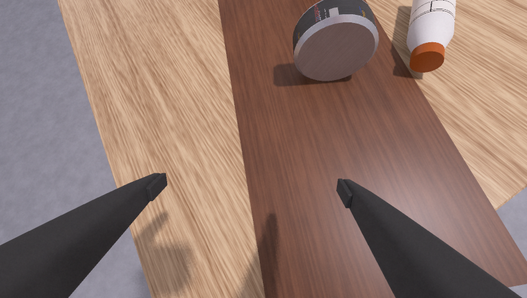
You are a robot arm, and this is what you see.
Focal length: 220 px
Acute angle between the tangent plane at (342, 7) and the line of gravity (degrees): 87 deg
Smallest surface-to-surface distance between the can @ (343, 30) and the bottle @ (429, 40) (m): 0.044 meters
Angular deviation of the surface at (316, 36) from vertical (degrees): 0 deg
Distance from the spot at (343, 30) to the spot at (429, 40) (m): 0.105 meters
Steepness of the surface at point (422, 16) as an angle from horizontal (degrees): 43 deg
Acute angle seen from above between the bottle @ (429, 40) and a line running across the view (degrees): 71 deg
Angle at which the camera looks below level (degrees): 66 deg
